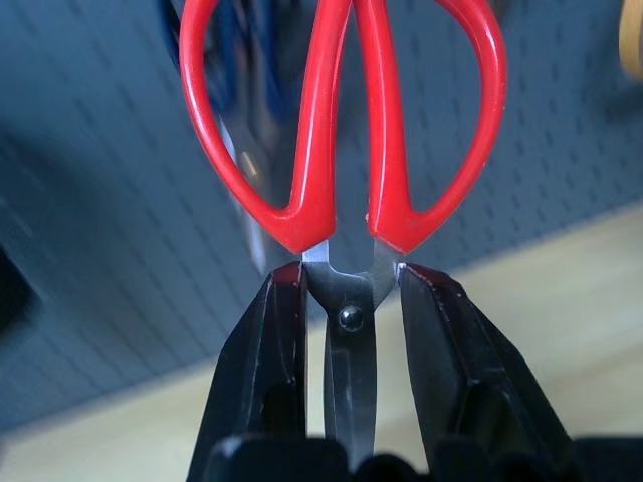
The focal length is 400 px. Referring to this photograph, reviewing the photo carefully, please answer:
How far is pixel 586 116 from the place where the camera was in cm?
29.6

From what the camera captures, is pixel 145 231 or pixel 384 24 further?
pixel 145 231

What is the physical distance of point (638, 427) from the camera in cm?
24.6

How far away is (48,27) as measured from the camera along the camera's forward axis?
0.669 ft

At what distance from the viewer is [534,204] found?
0.336 meters

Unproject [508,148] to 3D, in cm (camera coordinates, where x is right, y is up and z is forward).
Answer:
(14.1, 7.2, 29.6)

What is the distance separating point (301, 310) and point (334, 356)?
1.20 inches

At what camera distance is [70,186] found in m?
0.247

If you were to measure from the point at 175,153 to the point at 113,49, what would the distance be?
63mm

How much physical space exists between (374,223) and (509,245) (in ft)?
0.994

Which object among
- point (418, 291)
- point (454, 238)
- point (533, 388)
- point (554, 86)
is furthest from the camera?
point (454, 238)

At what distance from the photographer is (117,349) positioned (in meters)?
0.346

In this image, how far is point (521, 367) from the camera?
70 mm

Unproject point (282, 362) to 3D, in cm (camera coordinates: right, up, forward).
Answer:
(-0.7, -2.1, 6.8)

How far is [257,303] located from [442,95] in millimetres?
225

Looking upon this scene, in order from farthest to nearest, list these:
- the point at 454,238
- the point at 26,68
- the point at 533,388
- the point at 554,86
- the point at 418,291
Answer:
1. the point at 454,238
2. the point at 554,86
3. the point at 26,68
4. the point at 418,291
5. the point at 533,388

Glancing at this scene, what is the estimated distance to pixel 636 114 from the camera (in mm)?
304

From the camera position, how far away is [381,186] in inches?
3.79

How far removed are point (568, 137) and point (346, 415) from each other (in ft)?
0.978

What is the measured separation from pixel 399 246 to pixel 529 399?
46mm

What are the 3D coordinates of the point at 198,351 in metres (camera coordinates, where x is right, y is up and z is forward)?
(-0.113, -0.100, 0.364)

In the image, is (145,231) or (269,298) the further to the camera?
(145,231)

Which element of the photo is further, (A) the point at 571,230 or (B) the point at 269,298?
(A) the point at 571,230
